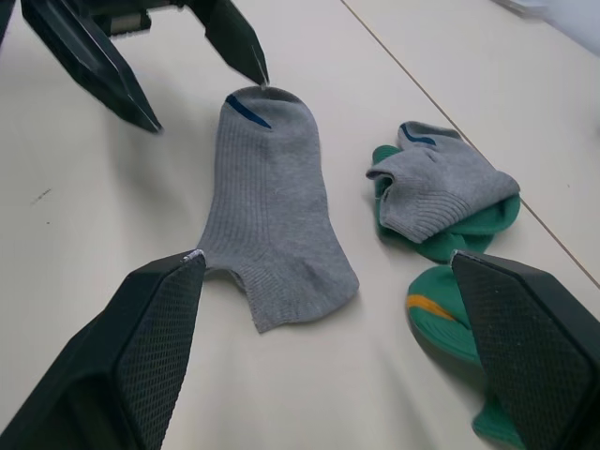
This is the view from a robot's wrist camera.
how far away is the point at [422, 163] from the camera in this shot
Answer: 9.8 inches.
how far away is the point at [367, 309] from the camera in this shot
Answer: 8.2 inches.
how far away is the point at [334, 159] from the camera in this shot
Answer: 11.3 inches.
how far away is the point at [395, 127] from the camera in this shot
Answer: 13.2 inches.
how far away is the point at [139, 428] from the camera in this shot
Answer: 2.5 inches.
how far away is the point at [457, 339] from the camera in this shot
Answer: 7.5 inches.
